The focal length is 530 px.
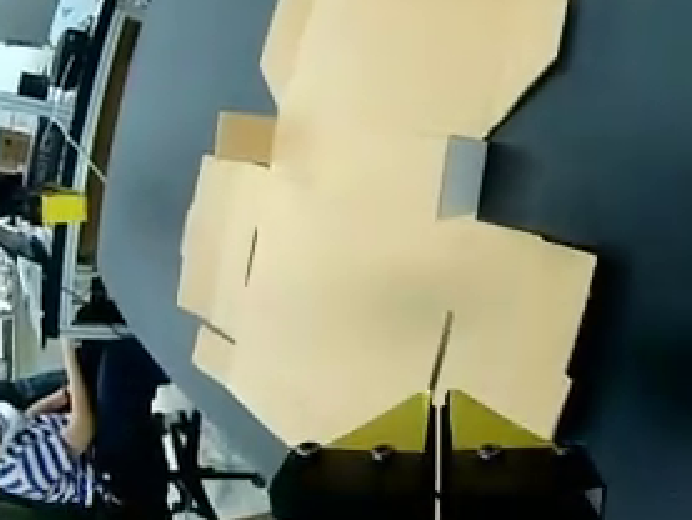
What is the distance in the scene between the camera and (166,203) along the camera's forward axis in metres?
0.552

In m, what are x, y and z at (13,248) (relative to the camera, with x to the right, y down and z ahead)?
(-0.979, -0.007, 1.317)

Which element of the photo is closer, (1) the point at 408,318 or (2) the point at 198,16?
(1) the point at 408,318

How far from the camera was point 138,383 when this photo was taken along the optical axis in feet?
4.959

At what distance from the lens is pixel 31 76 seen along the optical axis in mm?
1837

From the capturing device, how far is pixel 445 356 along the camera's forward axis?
25.5 centimetres

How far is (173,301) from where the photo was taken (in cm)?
51.7

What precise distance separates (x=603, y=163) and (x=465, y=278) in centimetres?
8.6

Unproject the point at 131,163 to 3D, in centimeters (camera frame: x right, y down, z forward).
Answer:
(-30.0, -12.4, 67.7)

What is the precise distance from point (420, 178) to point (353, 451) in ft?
0.668

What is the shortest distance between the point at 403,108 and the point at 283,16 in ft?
0.591

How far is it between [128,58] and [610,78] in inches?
59.19

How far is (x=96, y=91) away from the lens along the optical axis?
4.239ft

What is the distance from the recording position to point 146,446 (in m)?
1.583

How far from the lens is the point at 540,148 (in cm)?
22.1

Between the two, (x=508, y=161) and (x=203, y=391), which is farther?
(x=203, y=391)

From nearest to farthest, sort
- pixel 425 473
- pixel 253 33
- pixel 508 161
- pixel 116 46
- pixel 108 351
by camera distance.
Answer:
1. pixel 425 473
2. pixel 508 161
3. pixel 253 33
4. pixel 116 46
5. pixel 108 351

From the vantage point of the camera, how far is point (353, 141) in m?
0.320

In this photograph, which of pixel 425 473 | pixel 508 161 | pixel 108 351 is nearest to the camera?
pixel 425 473

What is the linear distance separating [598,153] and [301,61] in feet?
0.810

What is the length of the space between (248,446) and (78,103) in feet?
4.037

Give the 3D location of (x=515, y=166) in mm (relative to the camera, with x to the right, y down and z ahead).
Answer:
(78, -43, 231)

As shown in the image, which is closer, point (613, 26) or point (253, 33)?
point (613, 26)
